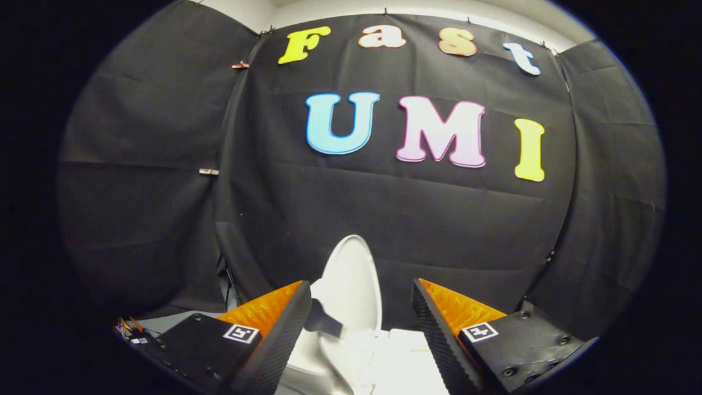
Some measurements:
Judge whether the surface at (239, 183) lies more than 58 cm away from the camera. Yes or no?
Yes
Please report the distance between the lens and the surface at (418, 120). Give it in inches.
28.9 in
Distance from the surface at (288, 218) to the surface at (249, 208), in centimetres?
23.1 cm
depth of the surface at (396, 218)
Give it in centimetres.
76.2 cm
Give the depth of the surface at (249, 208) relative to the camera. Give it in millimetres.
939 mm
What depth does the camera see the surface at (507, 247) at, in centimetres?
65.5 cm
